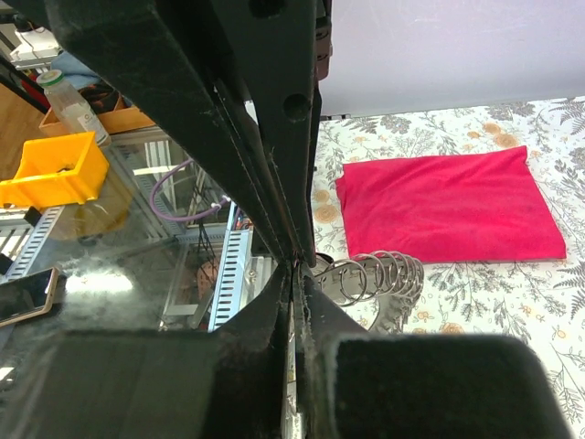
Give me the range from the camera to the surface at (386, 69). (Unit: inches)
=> 28.5 inches
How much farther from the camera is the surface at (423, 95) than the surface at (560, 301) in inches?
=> 12.7 inches
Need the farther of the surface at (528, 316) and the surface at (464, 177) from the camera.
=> The surface at (464, 177)
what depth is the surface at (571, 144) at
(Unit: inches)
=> 23.9 inches
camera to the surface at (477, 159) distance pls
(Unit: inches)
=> 23.3 inches
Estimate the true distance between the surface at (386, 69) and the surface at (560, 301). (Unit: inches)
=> 20.5 inches
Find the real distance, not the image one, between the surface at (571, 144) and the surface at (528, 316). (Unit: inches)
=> 14.0 inches
